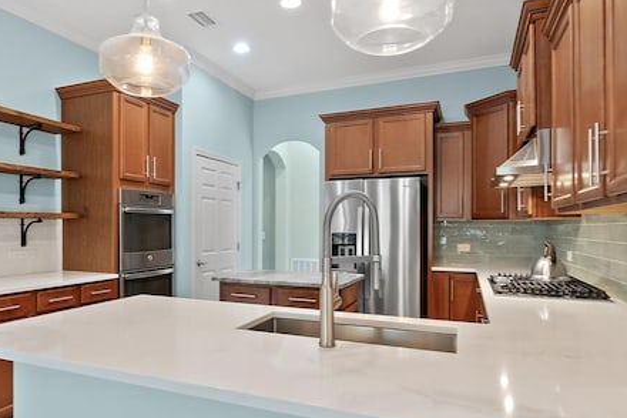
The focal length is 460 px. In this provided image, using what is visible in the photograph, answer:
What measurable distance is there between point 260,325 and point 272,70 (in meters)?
4.01

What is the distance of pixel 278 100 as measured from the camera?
19.8 feet

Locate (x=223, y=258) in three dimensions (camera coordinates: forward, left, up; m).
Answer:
(5.24, 1.07, -0.59)

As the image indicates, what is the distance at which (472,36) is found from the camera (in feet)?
14.9

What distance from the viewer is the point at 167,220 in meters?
4.20

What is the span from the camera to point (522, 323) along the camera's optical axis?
6.42 feet

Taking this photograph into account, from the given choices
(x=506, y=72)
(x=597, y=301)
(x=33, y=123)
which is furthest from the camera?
(x=506, y=72)

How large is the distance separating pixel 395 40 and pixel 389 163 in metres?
3.06

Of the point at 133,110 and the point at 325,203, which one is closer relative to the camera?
the point at 133,110

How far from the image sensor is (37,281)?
2922 millimetres

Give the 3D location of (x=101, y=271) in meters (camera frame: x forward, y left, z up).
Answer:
(3.52, 1.71, -0.51)

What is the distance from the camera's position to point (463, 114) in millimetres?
5213

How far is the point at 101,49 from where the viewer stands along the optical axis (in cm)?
184

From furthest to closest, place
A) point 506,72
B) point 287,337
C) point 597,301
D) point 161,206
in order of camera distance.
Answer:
point 506,72
point 161,206
point 597,301
point 287,337

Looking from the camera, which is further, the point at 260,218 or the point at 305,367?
the point at 260,218

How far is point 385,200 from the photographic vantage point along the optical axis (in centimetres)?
462

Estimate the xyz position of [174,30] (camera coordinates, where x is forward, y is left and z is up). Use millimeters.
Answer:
(4119, 1269, 1611)

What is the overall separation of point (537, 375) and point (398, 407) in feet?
1.54

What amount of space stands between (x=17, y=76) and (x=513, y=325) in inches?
146

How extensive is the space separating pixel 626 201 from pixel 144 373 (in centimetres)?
152

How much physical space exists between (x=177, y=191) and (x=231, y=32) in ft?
5.29

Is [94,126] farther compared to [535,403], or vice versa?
[94,126]

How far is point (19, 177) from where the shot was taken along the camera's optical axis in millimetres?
3330
